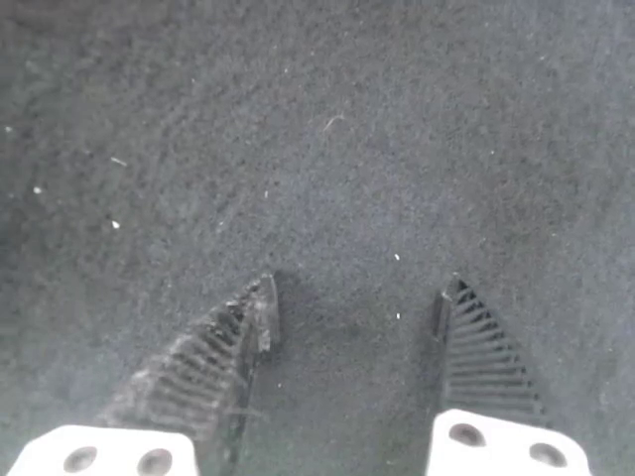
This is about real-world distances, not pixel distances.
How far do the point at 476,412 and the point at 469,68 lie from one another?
3.69 inches

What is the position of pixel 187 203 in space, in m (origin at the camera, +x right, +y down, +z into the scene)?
(-0.032, -0.007, 0.117)

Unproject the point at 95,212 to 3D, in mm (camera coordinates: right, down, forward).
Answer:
(-54, -5, 112)

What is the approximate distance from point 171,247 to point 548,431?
91 millimetres

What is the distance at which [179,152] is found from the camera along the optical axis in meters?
0.115

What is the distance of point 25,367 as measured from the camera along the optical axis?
113 millimetres

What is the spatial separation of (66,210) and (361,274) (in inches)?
3.11

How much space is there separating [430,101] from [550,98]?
1.52 inches

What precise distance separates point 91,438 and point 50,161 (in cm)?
6.8

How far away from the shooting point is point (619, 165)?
0.143 m

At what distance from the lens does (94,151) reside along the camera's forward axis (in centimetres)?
11.0

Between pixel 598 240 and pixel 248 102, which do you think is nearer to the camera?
pixel 248 102

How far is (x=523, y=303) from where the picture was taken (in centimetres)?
14.4

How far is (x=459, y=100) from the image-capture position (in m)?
0.130

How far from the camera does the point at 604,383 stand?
156mm

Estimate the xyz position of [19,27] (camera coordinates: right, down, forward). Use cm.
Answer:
(-6.8, -4.7, 10.4)

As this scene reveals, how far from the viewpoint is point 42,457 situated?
69 mm

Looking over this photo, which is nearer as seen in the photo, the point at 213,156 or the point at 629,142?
the point at 213,156

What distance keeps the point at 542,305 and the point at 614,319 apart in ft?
0.097

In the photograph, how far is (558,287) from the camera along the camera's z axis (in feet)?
0.478
